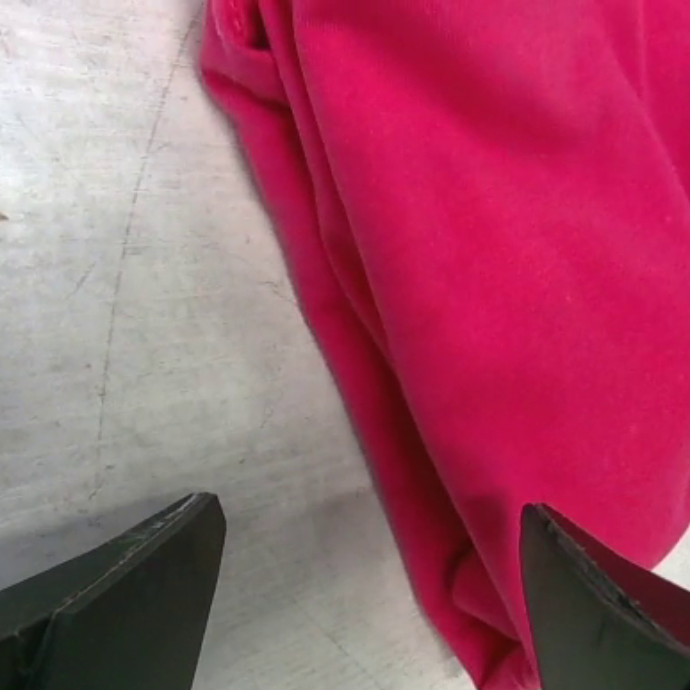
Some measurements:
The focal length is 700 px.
Prompt: The red cloth at pixel (x=555, y=209) — how far ahead of the fingertips along the approach axis? Measure in centimeters. Round it. Digits only.
Response: 6

Prompt: Please check if the fingers are aligned to the red cloth at pixel (x=555, y=209) within 2.9 cm. True or false?
Response: false

